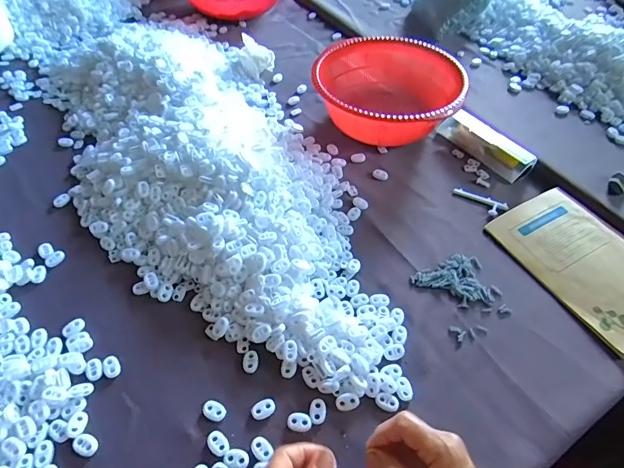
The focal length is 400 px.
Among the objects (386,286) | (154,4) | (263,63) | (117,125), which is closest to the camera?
(386,286)

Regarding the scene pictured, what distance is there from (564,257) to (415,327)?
0.727 feet

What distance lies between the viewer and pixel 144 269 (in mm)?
487

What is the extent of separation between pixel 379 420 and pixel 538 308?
235 millimetres

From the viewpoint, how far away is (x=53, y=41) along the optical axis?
0.862 m

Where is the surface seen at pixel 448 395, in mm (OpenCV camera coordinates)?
(138, 164, 410)

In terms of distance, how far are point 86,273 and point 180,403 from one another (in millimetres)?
210

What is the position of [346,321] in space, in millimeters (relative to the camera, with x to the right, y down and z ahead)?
(37, 93, 429)

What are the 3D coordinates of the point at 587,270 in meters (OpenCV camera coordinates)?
(0.335, 0.045, 0.492)

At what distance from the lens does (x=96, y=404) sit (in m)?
0.393

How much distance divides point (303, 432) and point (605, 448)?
714 mm

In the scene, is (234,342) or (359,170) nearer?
(234,342)

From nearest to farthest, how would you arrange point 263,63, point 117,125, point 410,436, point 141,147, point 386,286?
point 410,436, point 386,286, point 141,147, point 117,125, point 263,63

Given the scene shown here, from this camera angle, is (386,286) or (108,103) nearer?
(386,286)

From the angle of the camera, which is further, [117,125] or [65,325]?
[117,125]

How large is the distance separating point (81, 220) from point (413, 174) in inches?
18.69

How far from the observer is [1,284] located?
46.7cm

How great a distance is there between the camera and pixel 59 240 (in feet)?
1.711

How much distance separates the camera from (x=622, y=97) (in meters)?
0.710

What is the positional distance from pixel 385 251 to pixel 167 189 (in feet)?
0.976

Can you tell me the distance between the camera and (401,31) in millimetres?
914

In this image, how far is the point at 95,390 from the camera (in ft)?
1.315

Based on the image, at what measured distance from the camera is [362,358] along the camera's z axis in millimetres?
409
